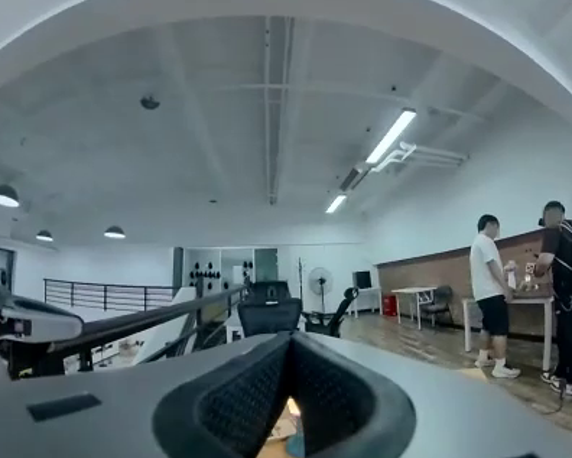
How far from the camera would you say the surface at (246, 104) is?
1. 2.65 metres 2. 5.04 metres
1
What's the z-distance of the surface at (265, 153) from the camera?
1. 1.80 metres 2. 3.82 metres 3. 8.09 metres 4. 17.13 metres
2
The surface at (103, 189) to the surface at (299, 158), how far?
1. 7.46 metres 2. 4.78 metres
2
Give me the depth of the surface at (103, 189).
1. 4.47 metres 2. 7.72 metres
1
